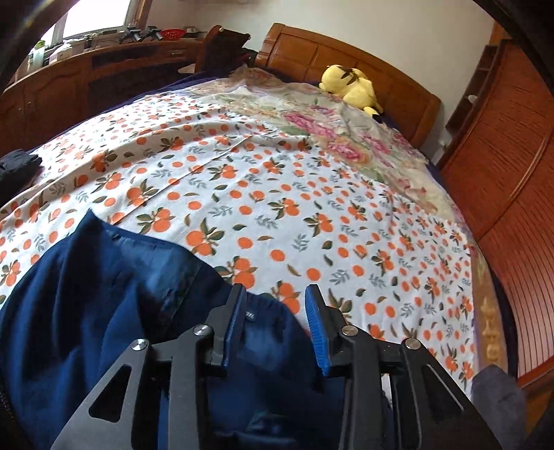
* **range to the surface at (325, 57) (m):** 1.166
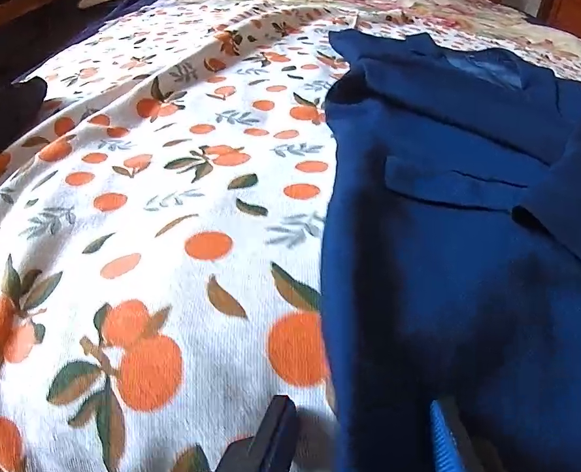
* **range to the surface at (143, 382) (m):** 0.114
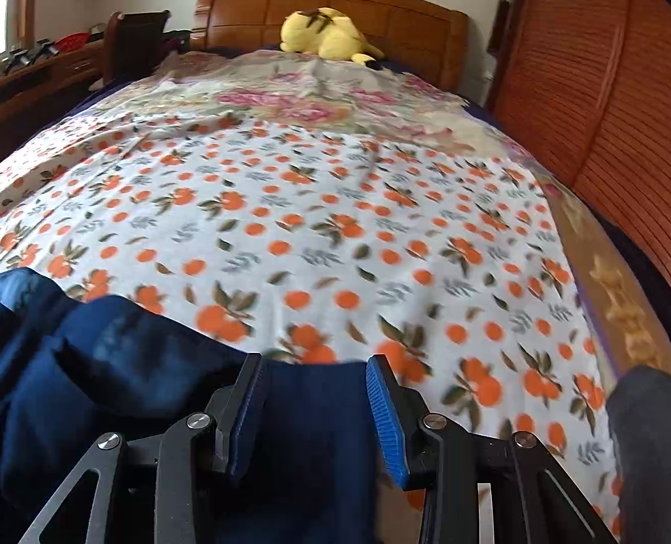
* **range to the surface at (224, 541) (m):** 0.127
